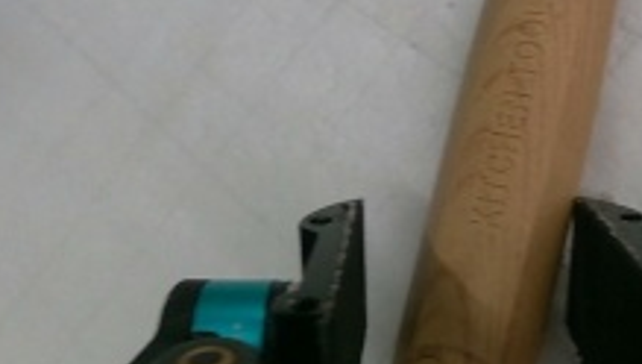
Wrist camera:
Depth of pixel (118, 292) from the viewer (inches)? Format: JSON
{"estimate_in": 5.8}
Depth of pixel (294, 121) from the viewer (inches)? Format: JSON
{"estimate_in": 5.4}
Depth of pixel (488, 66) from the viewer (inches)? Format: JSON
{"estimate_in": 4.4}
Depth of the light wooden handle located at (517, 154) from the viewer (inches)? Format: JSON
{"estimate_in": 4.1}
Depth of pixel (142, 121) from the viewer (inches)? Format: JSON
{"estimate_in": 6.2}
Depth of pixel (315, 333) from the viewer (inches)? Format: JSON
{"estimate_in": 2.7}
